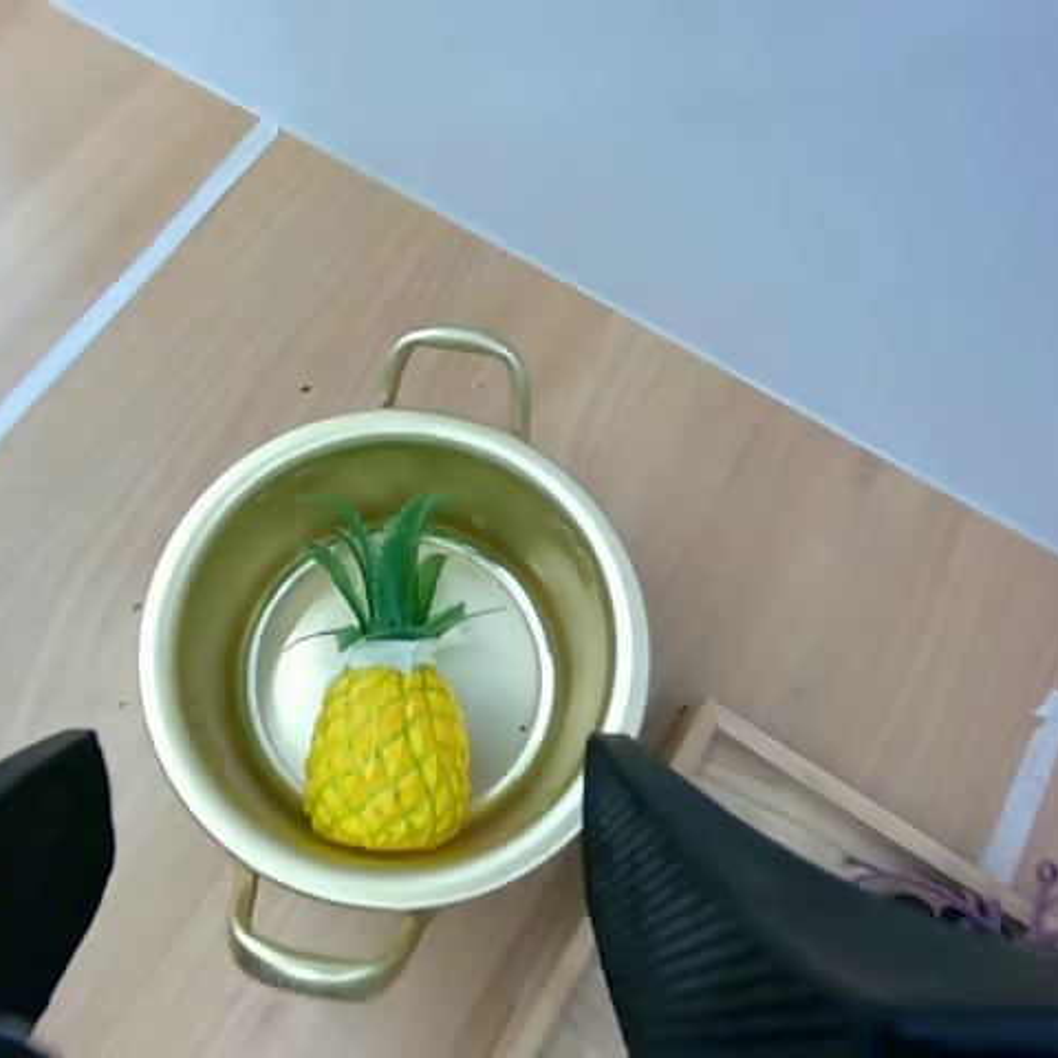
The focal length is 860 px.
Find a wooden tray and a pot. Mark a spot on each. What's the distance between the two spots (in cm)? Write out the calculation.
Wooden tray: pixel (761, 781), depth ≈ 32.5 cm
Pot: pixel (547, 671), depth ≈ 33.7 cm
Gap in the image plane ≈ 9.0 cm
Depth gap = 33.7 - 32.5 = 1.2 cm
Total distance = sqrt(gap in the image plane^2 + depth gap^2) = sqrt(9.0^2 + 1.2^2) = 9.1 cm
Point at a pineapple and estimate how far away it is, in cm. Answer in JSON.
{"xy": [389, 750], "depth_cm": 27.7}
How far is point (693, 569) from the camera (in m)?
0.364
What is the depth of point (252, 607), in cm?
33.1
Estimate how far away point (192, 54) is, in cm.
43.0
